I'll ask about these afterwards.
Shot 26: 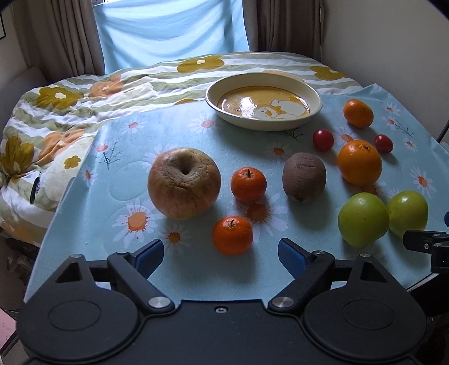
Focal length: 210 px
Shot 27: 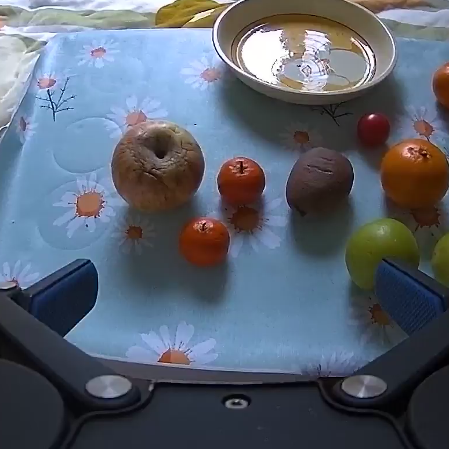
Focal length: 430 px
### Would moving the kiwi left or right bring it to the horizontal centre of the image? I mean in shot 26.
left

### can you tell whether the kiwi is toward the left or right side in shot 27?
right

